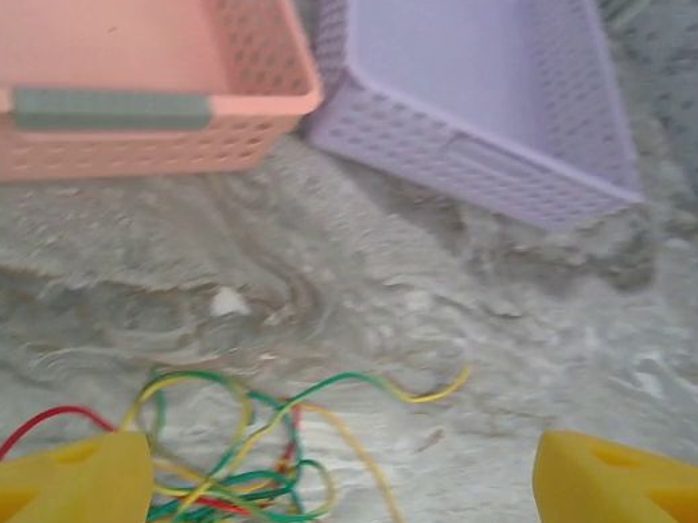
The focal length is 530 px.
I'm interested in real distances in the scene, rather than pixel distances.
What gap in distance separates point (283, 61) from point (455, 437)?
25.0 centimetres

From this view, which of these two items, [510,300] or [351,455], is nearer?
[351,455]

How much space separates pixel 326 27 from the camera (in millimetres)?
366

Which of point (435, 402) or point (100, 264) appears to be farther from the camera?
point (435, 402)

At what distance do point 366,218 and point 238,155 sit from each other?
0.337 ft

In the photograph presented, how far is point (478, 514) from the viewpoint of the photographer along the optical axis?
0.32 m

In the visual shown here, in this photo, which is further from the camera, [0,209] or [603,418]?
[603,418]

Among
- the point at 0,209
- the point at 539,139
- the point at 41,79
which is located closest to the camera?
the point at 0,209

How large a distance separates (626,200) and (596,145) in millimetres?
73

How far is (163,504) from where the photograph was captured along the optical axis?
0.24 m

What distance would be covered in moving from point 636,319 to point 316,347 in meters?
0.32

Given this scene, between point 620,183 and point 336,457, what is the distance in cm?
29.6

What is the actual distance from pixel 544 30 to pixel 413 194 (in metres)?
0.30

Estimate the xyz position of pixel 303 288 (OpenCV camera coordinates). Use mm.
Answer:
(-28, 16, 323)

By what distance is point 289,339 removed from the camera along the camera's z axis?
0.30 m

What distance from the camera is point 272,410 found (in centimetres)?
28.3

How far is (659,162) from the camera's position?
0.62 metres

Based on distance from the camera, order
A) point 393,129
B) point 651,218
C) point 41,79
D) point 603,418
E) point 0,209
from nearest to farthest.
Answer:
1. point 0,209
2. point 41,79
3. point 393,129
4. point 603,418
5. point 651,218

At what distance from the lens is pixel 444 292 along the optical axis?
0.38 meters

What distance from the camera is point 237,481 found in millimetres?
258

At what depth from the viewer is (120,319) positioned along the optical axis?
26.4 centimetres

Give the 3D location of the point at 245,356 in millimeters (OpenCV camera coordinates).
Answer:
(-57, 52, 288)

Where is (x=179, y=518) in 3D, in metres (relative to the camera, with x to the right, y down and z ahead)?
(-0.076, 0.116, 0.234)
